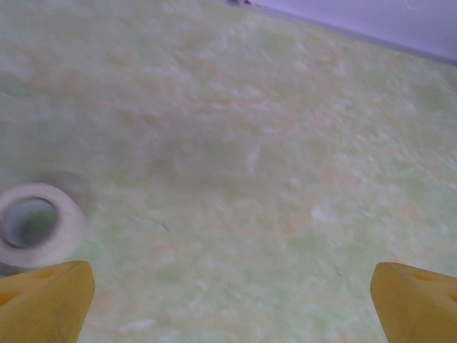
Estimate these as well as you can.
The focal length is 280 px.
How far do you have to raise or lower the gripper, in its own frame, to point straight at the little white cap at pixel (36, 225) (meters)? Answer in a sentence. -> For the arm to point straight at the little white cap at pixel (36, 225), its up/down shift in the end effector's frame is 0.08 m down.
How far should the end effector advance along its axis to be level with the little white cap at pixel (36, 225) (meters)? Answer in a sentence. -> To be level with the little white cap at pixel (36, 225), the gripper must still advance 0.11 m.
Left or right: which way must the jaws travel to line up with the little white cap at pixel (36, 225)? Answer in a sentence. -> In the photo, the little white cap at pixel (36, 225) is found to the left of the gripper.
